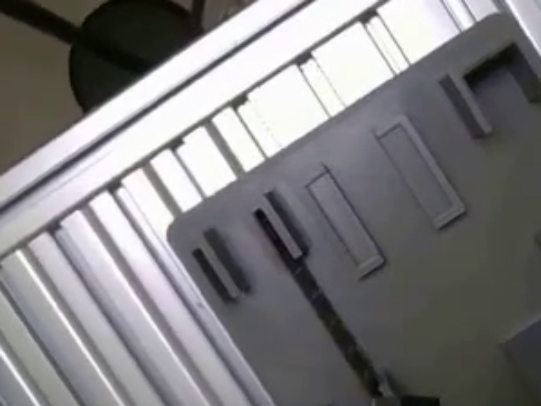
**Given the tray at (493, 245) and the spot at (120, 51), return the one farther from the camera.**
the spot at (120, 51)

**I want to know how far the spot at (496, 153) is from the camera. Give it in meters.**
approximately 0.350 metres

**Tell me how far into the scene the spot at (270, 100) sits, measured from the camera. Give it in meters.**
approximately 0.372 metres

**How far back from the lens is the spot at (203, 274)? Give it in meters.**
approximately 0.359 metres

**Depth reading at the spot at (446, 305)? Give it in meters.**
approximately 0.356 metres

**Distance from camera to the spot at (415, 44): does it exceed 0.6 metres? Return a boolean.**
false

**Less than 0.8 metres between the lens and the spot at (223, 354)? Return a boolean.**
true

